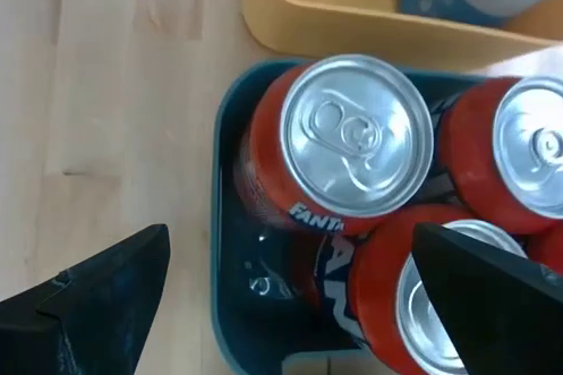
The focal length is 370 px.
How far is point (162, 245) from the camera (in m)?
0.100
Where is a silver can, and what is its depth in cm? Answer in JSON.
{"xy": [427, 341], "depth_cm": 11.6}
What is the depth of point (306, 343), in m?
0.191
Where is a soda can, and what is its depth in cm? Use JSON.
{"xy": [333, 161], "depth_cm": 11.8}
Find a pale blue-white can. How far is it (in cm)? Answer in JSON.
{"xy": [479, 1], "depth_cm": 20.8}
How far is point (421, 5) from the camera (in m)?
0.236
